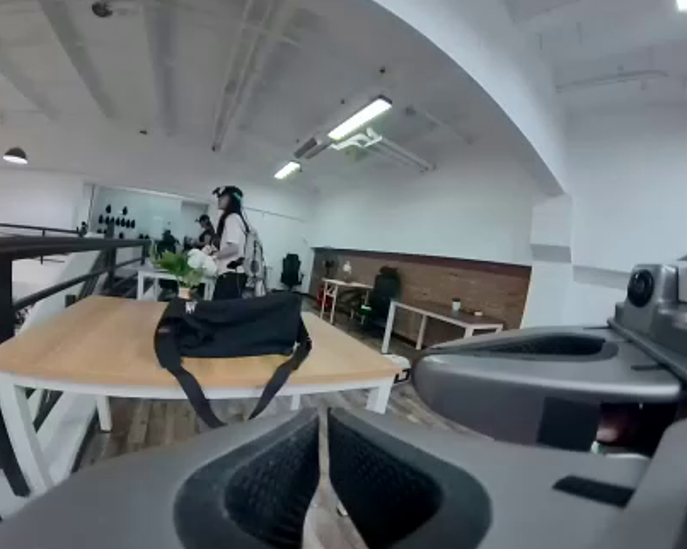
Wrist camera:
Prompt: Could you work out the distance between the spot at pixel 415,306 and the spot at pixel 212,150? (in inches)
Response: The distance is about 231.3 in.

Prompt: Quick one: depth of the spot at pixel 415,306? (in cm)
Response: It's about 316.9 cm away.

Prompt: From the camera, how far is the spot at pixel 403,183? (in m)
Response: Around 4.291 m.

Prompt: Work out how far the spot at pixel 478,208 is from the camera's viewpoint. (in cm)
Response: The depth is 316.5 cm.

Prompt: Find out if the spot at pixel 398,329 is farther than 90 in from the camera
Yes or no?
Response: yes

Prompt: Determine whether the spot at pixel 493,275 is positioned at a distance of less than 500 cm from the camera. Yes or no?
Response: yes

